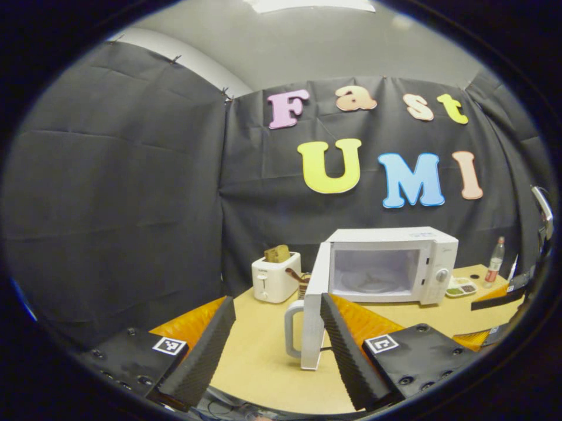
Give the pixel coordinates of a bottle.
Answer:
[495,270]

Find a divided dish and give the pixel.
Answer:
(459, 287)

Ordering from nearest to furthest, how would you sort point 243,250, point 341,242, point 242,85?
point 341,242 < point 243,250 < point 242,85

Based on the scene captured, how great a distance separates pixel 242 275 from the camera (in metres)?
1.064

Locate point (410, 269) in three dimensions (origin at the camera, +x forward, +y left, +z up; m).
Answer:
(0.506, -0.450, -0.227)

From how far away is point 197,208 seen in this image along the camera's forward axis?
90.9cm

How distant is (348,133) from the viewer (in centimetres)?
91.2

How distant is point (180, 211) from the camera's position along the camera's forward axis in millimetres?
807

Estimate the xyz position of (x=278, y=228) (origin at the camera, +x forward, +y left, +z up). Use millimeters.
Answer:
(992, 14, -112)

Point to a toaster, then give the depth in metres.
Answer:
(276, 278), 0.595 metres

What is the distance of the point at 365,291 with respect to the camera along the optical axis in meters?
0.526

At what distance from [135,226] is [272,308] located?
2.119ft

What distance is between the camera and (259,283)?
2.012ft

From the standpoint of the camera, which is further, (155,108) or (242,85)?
(242,85)

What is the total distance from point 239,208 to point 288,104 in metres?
0.840

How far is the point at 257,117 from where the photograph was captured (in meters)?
1.092

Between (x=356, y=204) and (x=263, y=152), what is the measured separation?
24.32 inches

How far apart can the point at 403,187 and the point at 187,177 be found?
110.9cm

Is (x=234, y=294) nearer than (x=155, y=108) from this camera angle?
No

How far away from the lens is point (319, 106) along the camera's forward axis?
98.1 cm
